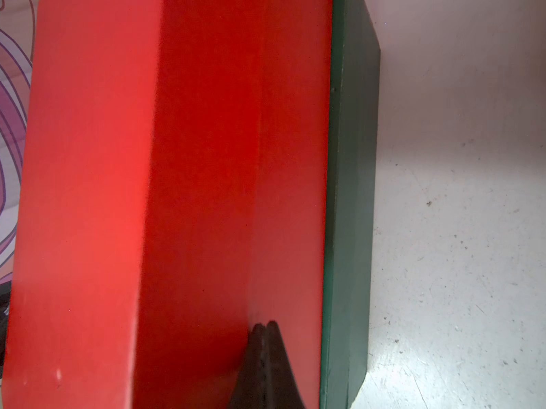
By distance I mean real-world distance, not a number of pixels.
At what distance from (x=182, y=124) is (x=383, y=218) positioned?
231 mm

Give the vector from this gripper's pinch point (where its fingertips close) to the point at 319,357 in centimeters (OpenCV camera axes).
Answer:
(3.0, 4.0, 5.1)

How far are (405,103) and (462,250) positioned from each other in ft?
0.472

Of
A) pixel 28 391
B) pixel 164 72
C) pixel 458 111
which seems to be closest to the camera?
pixel 164 72

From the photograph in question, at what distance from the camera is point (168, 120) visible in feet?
0.202

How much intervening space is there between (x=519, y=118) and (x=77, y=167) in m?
0.304

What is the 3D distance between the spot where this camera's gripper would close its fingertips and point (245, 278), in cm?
2.8

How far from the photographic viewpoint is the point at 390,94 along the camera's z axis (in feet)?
0.822

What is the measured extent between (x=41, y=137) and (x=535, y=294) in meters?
0.357

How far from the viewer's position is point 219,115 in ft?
0.241

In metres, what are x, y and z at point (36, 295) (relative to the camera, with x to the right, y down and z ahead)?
(-0.129, 0.046, 0.123)

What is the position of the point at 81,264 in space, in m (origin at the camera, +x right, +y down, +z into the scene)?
(-0.070, 0.021, 0.083)

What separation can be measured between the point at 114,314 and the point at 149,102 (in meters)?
0.056

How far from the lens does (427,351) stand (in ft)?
0.697

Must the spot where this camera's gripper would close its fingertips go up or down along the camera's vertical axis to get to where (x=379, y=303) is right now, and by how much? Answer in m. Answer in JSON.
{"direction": "down", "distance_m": 0.045}

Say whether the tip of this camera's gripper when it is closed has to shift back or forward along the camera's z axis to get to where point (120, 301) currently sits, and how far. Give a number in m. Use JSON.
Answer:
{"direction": "back", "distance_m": 0.033}

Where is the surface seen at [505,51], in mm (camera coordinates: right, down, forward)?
(200, -123, 200)

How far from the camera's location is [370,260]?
0.241 metres

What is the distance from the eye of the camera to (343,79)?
15.0 cm

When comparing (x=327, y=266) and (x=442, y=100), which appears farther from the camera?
(x=442, y=100)

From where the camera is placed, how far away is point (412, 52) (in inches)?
9.51

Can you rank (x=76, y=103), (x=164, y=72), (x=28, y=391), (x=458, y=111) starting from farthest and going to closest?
(x=458, y=111)
(x=28, y=391)
(x=76, y=103)
(x=164, y=72)

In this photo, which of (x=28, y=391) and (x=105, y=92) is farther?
(x=28, y=391)

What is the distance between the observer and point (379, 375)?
0.765ft

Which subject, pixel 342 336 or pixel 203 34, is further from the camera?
pixel 342 336

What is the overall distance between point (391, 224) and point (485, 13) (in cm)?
19.6

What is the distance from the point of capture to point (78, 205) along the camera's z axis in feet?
0.290
